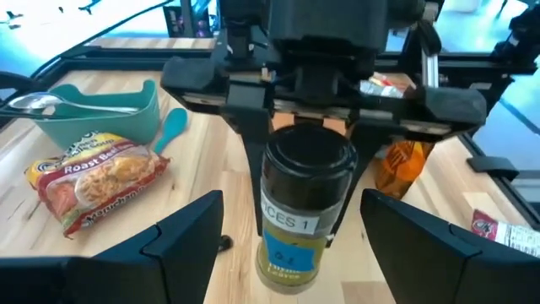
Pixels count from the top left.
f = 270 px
Operator: Where, left or right, would the teal spoon holder at (105, 101) be in a left-right mirrored copy of the picture?
(a) left
(b) right
Robot: b
Operator: To move the teal spoon holder at (105, 101) away from the middle of the image, do I slide it right or left?
(a) left
(b) right
Robot: a
